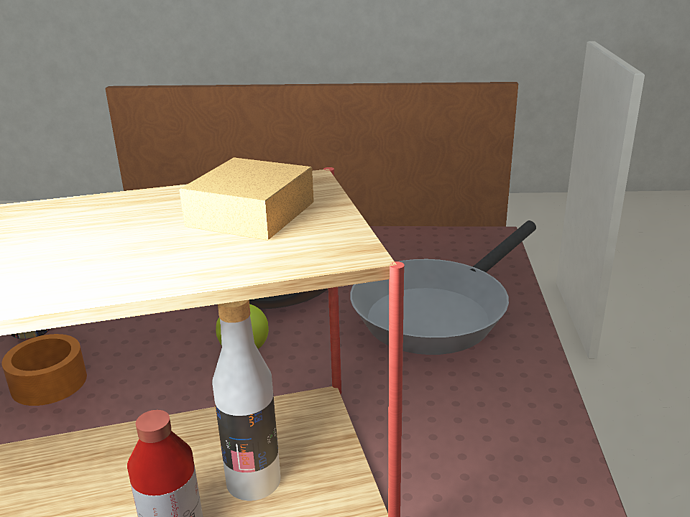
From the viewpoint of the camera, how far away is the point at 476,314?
1.079 meters

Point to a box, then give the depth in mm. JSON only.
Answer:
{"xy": [247, 197], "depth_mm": 601}

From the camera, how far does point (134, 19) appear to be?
362.0cm

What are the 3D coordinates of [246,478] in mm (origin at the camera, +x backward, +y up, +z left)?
(-723, -231, 103)

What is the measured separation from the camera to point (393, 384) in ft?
2.003

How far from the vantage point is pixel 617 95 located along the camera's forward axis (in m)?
2.216

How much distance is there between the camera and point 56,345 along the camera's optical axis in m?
0.971

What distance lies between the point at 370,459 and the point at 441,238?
621 mm

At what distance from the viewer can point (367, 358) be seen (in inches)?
38.83

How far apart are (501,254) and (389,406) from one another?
23.45 inches

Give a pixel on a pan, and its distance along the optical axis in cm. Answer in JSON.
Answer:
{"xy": [440, 301], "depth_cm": 111.7}

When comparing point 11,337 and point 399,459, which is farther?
point 11,337

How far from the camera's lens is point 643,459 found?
81.29 inches

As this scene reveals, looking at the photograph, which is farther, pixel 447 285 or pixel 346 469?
pixel 447 285

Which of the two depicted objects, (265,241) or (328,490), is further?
(328,490)

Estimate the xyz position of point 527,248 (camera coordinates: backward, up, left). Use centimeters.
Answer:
(-336.0, 5.1, -89.0)

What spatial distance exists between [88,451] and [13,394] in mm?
178

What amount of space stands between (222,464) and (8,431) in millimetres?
293

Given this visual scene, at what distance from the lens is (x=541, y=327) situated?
1047mm
